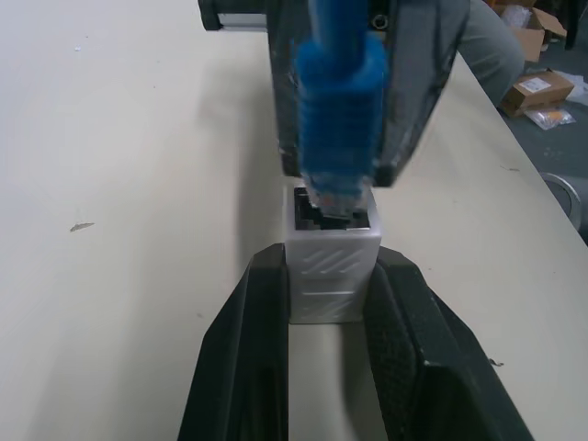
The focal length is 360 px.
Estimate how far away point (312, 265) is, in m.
0.080
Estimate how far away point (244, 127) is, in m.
0.173
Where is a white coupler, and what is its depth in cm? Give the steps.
Location: (332, 267)
Edges: (285, 252), (376, 258)
Size in pixels = √((376 - 285)² + (258 - 252)²) = 91 px
True size ≈ 2.0 cm
Distance = focal length × true size / size in pixels = 360 × 2.0 / 91 = 7.9 cm
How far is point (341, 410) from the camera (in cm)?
8.7
